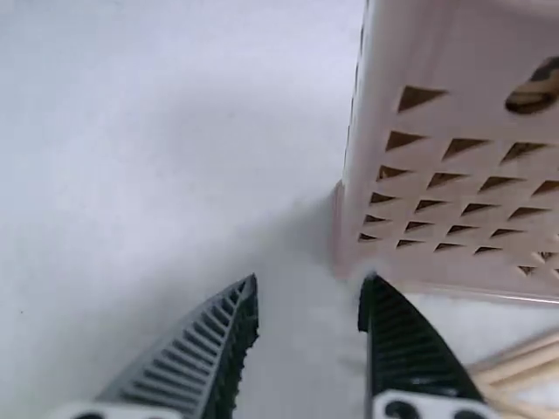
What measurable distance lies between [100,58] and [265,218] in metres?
0.201

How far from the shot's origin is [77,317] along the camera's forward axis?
203mm

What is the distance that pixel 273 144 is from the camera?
256 millimetres

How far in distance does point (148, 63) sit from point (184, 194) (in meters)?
0.130

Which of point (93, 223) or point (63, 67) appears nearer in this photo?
point (93, 223)

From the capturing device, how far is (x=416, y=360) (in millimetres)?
87

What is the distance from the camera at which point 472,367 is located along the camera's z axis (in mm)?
179

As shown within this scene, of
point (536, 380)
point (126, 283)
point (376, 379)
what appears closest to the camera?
point (376, 379)

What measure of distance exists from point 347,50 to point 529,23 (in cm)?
24.4

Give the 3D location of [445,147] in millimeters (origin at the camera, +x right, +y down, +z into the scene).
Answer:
(44, -17, 105)

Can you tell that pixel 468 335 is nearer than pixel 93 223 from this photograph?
Yes

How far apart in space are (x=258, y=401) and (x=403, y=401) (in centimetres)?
12.2

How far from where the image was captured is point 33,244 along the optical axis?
0.742 feet

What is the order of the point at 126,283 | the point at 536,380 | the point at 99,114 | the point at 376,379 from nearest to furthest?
the point at 376,379
the point at 536,380
the point at 126,283
the point at 99,114

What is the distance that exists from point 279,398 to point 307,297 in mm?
49

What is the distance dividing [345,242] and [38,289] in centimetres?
16.5

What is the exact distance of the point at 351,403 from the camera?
17.5 cm

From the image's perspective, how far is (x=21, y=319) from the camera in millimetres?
204

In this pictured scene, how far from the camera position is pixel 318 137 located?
0.257m

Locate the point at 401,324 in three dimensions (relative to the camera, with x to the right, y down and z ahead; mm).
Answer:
(31, 29, 101)

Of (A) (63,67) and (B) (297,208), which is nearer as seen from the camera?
(B) (297,208)

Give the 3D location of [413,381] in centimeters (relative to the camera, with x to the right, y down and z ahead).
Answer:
(2.7, 3.5, 8.1)

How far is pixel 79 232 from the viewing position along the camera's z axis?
0.229m
